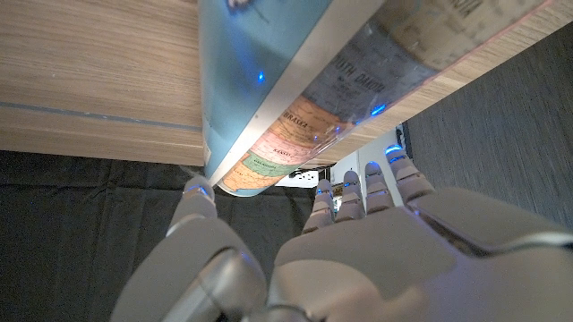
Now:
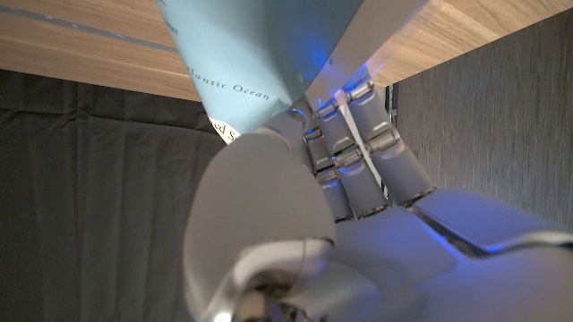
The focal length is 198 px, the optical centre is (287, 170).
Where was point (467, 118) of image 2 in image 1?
[491, 160]
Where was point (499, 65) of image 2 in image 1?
[509, 106]
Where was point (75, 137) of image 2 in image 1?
[102, 206]
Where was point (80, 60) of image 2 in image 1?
[110, 142]
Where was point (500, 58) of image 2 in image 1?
[508, 100]
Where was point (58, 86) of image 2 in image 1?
[96, 164]
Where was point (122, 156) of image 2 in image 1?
[139, 221]
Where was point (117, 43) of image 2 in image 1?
[137, 126]
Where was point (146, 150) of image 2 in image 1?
[161, 214]
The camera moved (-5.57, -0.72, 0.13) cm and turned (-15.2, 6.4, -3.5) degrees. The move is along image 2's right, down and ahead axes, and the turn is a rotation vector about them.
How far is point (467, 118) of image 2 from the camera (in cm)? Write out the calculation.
Match in image 1: (491, 160)
Lens distortion: small
Corrected for the turn = (491, 160) rotated by (15.2, -6.4, 3.5) degrees = (458, 121)
Parallax in x = 458 - 467 = -9 px, too small to triangulate
Depth ≈ 124.1 cm
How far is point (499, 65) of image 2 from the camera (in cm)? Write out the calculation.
Match in image 1: (509, 106)
Lens distortion: small, but non-square pixels can throw off triangulation
Depth ≈ 111.7 cm
